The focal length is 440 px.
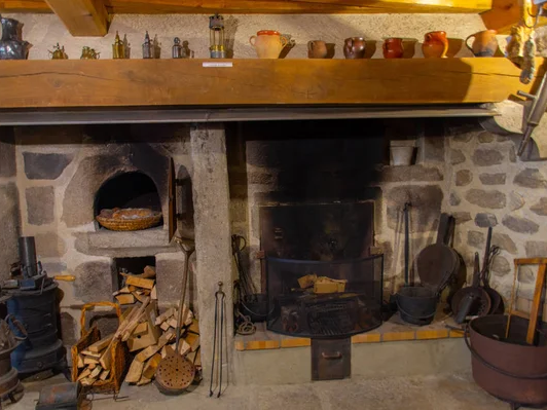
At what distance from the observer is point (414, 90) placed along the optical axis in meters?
2.15

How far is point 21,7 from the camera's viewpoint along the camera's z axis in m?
2.27

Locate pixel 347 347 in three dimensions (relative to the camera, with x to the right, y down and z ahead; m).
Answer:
(0.43, 0.83, 2.55)

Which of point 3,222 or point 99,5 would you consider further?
point 3,222

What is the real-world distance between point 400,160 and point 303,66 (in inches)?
44.1

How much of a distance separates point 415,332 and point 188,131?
1842 millimetres

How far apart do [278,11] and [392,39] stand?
640 mm

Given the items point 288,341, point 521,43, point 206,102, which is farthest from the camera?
point 288,341

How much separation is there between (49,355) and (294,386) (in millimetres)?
1446

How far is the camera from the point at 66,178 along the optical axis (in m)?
2.79

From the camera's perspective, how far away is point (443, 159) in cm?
298

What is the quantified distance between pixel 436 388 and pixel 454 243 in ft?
3.23

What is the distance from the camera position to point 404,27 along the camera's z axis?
2.49 metres

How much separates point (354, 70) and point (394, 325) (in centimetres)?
151

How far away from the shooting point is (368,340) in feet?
8.36

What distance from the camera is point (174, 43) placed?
2.27 m

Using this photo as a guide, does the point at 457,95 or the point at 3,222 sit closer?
the point at 457,95

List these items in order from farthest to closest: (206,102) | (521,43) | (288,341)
(288,341), (206,102), (521,43)

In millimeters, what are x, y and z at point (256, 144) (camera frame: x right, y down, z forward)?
(-106, -383, 2808)

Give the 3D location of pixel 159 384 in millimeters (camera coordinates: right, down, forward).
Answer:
(-624, 989, 2456)

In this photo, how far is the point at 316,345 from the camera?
2536 millimetres

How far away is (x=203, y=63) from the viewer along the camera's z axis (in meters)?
2.06
